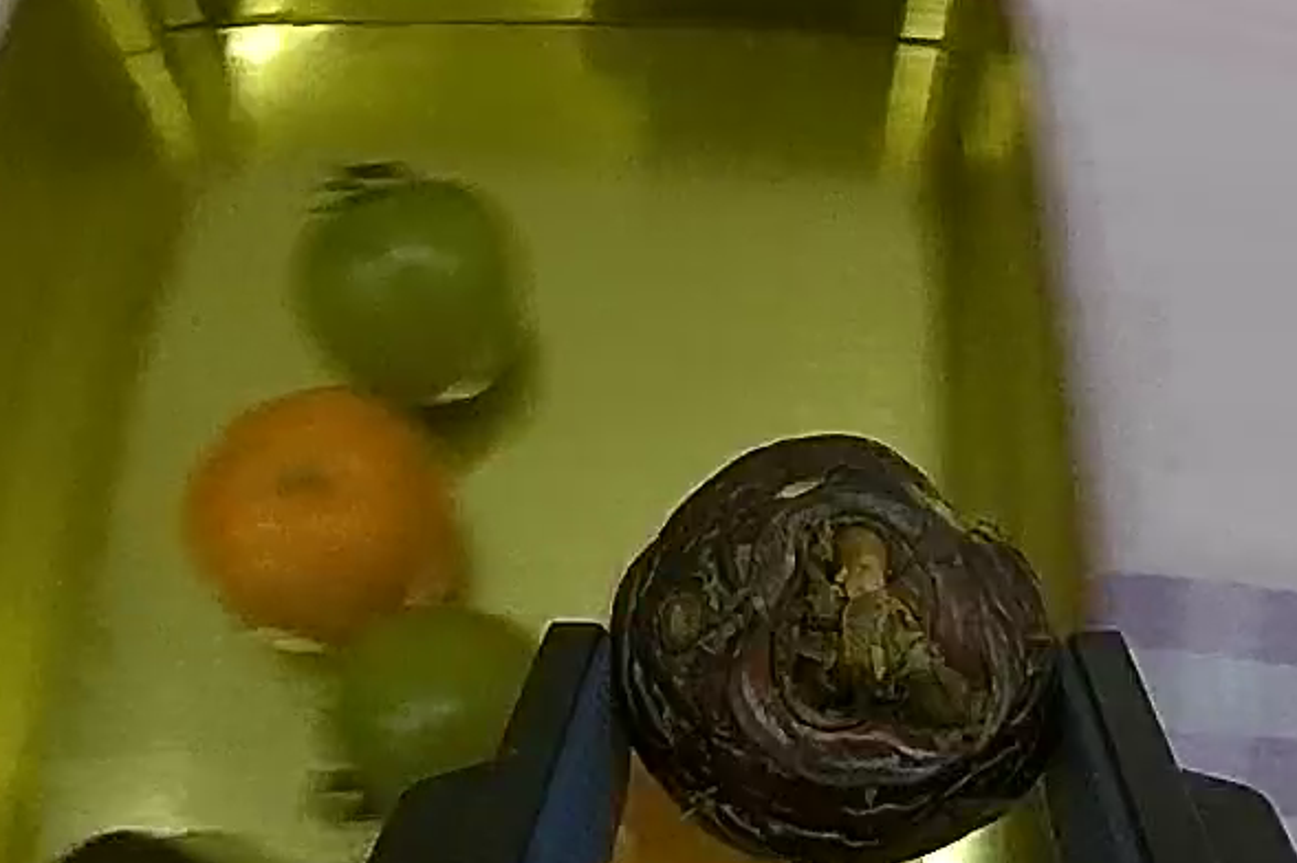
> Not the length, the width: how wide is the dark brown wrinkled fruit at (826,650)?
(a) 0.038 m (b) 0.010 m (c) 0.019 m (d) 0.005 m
a
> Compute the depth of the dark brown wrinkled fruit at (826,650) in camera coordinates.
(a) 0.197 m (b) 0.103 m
b
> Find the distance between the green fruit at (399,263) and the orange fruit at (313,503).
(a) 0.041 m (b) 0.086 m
a
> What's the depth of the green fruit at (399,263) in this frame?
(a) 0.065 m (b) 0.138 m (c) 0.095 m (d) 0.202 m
d
